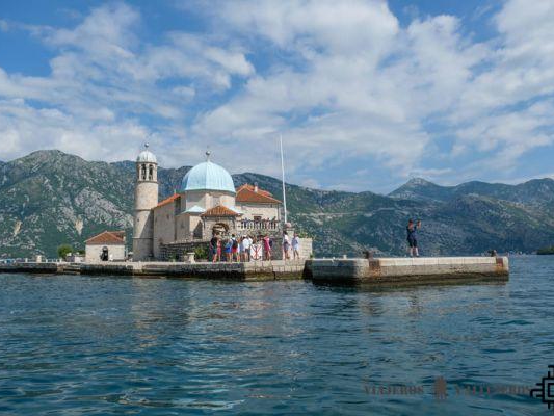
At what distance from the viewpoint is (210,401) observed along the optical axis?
6.38m

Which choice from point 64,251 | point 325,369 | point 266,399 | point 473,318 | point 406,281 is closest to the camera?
point 266,399

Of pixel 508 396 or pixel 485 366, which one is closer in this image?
pixel 508 396

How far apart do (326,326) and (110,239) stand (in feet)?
200

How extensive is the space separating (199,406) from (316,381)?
1920mm

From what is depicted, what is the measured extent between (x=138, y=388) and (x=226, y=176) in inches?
1892

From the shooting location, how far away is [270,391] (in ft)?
22.3

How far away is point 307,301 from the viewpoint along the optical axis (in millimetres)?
17786

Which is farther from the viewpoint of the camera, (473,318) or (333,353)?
(473,318)

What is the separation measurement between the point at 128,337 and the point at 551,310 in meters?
12.8

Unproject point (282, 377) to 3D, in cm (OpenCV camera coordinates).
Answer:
(8, 266, 749)

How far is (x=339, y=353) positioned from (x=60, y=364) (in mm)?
5069

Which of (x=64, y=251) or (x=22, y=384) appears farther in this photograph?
(x=64, y=251)

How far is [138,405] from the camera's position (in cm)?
628

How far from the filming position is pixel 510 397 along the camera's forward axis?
6.49m

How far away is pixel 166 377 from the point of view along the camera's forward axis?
7.62m

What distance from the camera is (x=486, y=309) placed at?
49.7 feet

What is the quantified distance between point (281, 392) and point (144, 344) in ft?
14.3

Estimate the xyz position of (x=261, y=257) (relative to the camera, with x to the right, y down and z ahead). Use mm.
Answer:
(-1180, 3718, 35797)

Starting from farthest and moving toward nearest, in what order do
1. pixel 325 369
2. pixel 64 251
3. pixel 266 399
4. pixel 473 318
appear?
pixel 64 251, pixel 473 318, pixel 325 369, pixel 266 399

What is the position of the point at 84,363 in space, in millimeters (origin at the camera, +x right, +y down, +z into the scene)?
(-3439, 2780, 8459)

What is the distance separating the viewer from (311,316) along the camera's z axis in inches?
544

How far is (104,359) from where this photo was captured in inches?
345
